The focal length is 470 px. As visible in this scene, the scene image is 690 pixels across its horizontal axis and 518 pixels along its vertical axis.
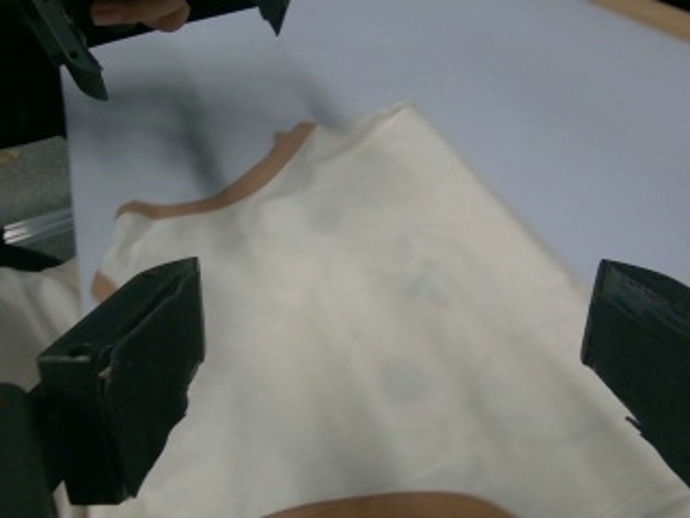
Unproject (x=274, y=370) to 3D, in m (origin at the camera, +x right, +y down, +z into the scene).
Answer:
(-0.032, 0.051, 0.215)

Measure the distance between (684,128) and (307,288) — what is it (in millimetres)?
277

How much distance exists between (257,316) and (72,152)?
23.3cm

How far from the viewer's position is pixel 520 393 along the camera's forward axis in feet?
0.652

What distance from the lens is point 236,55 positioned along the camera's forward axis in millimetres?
444

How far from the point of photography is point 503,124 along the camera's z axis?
13.05 inches

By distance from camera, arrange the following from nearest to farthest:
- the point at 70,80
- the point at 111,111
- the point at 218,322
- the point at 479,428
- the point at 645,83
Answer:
the point at 479,428, the point at 218,322, the point at 645,83, the point at 111,111, the point at 70,80

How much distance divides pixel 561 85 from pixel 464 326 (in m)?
0.245

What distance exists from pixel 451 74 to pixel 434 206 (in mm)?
165

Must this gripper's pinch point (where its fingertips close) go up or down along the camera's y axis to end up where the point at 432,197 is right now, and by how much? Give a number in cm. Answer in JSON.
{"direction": "up", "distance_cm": 4.4}

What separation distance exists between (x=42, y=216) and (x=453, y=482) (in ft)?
4.625

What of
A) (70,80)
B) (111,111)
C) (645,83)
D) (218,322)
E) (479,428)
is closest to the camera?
(479,428)

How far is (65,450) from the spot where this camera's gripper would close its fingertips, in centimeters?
7.1

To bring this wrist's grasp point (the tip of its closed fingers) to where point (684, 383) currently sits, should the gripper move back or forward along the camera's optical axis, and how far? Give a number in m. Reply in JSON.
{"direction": "back", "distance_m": 0.042}

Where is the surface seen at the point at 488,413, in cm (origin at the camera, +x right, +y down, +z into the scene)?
(6.0, 6.4, 19.4)

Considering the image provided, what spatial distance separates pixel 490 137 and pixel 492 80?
8.0cm

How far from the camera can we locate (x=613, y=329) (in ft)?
0.280

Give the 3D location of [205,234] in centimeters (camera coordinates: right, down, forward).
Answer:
(-8.3, -1.5, 28.0)

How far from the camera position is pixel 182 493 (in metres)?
0.183

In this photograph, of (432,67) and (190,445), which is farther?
(432,67)

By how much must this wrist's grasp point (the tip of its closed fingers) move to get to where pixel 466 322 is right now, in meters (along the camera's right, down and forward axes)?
(0.049, 0.024, 0.112)

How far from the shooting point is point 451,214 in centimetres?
27.4

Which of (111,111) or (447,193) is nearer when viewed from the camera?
(447,193)

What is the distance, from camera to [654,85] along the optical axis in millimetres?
350

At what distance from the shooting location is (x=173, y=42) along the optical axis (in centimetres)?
47.8

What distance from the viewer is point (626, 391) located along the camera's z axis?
0.083 metres

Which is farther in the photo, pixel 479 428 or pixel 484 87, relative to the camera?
pixel 484 87
